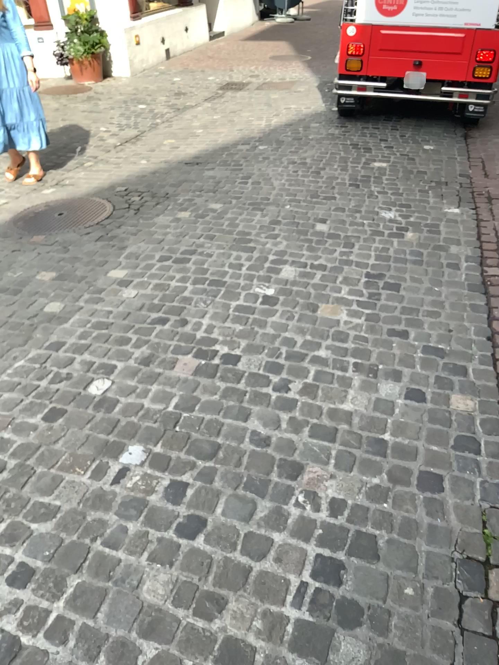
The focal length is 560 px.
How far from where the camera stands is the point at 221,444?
6.65 feet

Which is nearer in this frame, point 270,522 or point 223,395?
point 270,522

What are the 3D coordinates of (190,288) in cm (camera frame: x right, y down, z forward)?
(-31, -20, 299)

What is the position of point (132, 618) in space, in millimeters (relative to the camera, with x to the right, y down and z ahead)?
(-309, 783, 1490)

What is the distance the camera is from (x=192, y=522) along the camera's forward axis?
1739mm

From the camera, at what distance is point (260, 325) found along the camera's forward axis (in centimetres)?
269

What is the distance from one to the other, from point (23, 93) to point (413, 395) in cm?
393

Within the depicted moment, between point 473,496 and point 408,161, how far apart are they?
3652mm

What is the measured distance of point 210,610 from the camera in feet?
4.94

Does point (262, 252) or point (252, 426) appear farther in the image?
point (262, 252)

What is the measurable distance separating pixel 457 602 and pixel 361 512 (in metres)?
0.37

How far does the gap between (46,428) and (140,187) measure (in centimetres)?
277

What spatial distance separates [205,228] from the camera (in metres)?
3.64

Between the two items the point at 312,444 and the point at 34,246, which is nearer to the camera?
the point at 312,444

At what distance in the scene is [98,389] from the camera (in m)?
2.29

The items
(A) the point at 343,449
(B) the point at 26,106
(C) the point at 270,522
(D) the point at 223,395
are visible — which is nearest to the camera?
(C) the point at 270,522

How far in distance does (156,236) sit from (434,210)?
1.93 meters

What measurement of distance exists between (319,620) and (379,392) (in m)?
1.00

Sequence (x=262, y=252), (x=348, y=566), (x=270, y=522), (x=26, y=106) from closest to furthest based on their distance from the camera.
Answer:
(x=348, y=566)
(x=270, y=522)
(x=262, y=252)
(x=26, y=106)

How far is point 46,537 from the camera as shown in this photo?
1.69 meters

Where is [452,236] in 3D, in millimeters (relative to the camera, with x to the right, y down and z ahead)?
(1293, -564, 3539)

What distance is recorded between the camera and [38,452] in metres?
2.00

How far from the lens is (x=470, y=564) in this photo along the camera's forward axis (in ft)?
5.32
